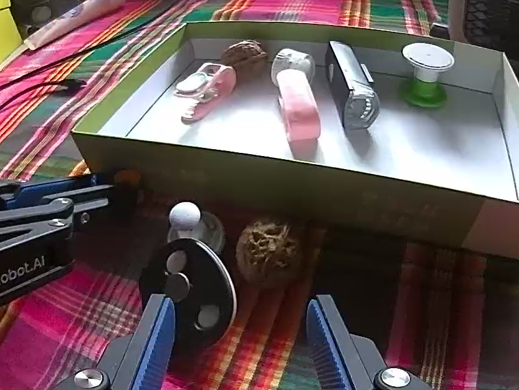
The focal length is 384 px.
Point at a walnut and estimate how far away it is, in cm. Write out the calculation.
Position in the image: (268, 251)
Opposite edges: (268, 217), (268, 289)
Apparent size = 289 − 217 = 72 px
Real size ≈ 2.8 cm
Distance = focal length × real size / apparent size = 384 × 2.8 / 72 = 14.9 cm
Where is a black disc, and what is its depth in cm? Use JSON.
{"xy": [190, 289], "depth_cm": 14.1}
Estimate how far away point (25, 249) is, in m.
0.10
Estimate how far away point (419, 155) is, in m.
0.19
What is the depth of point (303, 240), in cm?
17.0
